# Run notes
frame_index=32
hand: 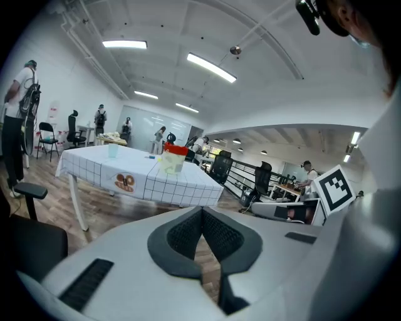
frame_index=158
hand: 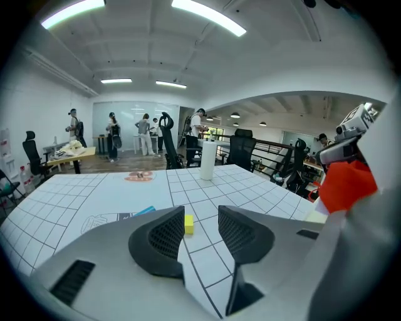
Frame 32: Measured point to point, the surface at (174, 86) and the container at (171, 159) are 5.2 m apart.
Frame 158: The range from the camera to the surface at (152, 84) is 3.6 m.
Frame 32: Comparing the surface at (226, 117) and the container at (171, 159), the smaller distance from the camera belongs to the container at (171, 159).
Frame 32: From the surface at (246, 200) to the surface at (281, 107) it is 2.5 m.
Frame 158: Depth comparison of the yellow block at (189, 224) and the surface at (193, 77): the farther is the surface at (193, 77).
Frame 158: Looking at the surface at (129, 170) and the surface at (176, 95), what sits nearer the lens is the surface at (129, 170).
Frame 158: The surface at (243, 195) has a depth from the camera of 0.3 m.
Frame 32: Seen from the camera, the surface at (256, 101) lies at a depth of 2.6 m.
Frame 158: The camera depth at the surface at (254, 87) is 2.0 m.
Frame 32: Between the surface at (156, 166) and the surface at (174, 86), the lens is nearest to the surface at (156, 166).
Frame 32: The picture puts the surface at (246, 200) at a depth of 2.0 m.
